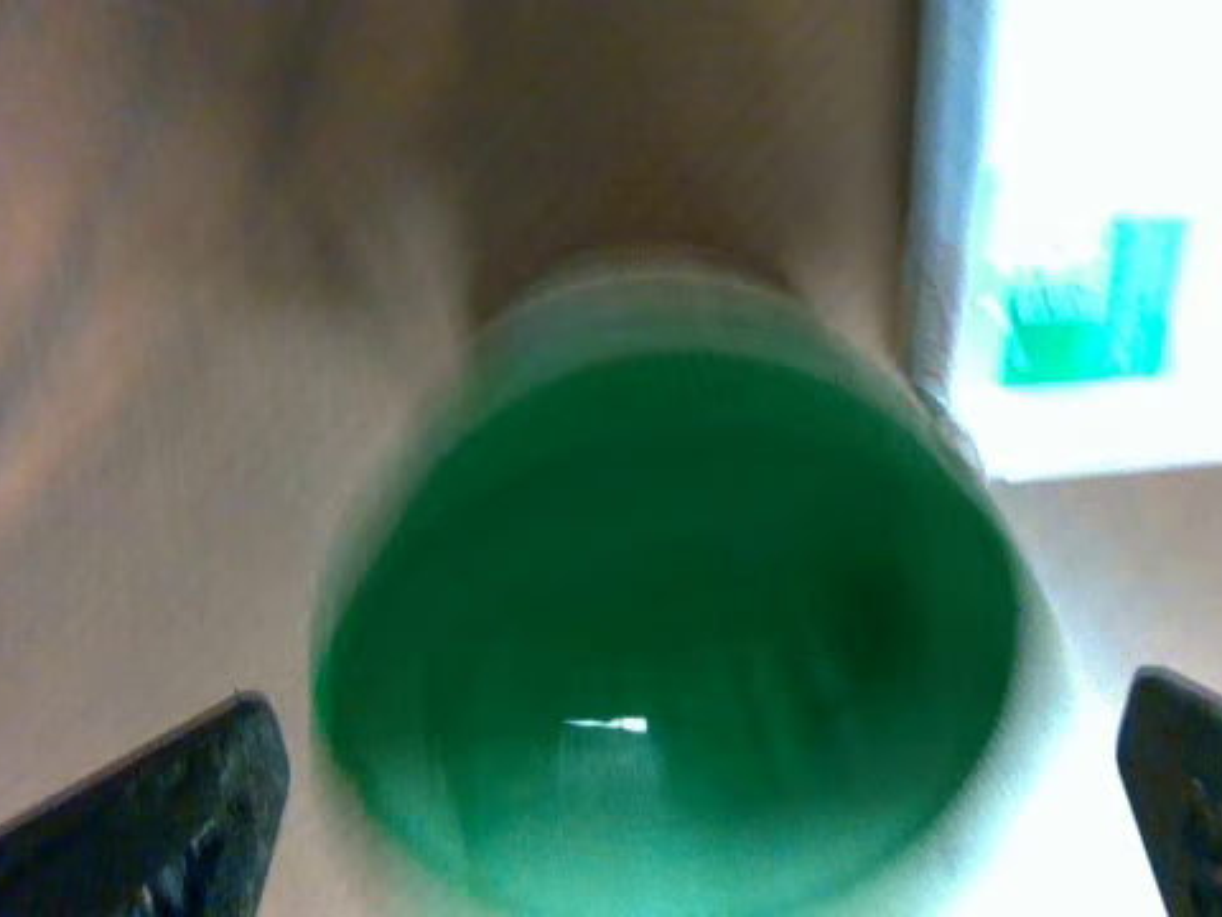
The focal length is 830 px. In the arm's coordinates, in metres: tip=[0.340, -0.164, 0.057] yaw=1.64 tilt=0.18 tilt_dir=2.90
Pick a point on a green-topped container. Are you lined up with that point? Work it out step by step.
Green-topped container: pixel (670, 612)
Where the gripper would land: (683, 758)
Gap right in the picture ≈ -0.002 m
Gap up in the picture ≈ 0.024 m
Picture right, in the arm's axes = (cos(yaw), sin(yaw)) = (cos(1.64), sin(1.64)) = (-0.069, 0.998)
Picture up, in the arm's axes = (-sin(yaw), cos(yaw)) = (-0.998, -0.069)
Move = gap right * picture right + gap up * picture up = -0.002 * (-0.069, 0.998) + 0.024 * (-0.998, -0.069) = (-0.024, -0.004) m
New position = tip + move = (0.340, -0.164) + (-0.024, -0.004) = (0.316, -0.168) m
Length of the move = sqrt((-0.024)^2 + (-0.004)^2) = 0.024 m
Lined up (within 0.02 m)? 0.024 >= 0.02, so no
